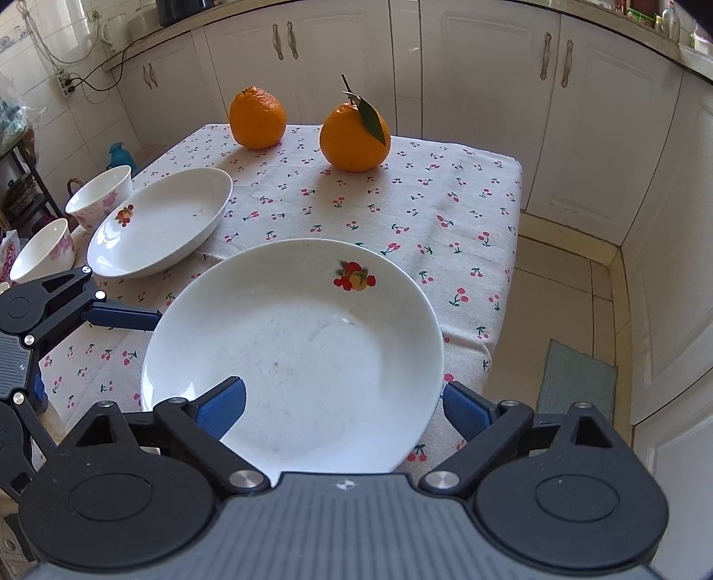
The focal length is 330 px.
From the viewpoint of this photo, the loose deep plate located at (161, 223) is 0.348 m away.
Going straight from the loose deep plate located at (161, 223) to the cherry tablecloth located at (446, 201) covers 0.325 m.
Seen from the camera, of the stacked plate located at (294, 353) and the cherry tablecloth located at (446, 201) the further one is the cherry tablecloth.
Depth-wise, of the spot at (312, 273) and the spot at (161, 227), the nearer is the spot at (312, 273).
